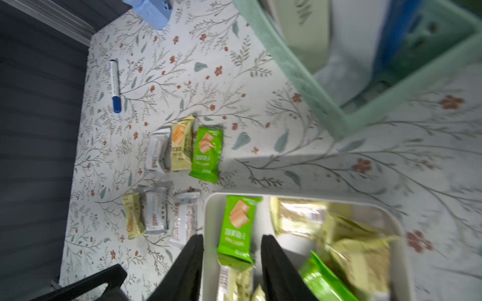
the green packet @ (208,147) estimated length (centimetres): 8
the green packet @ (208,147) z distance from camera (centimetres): 27
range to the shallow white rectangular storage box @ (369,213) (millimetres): 177
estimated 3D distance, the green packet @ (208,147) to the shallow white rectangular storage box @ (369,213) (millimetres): 215
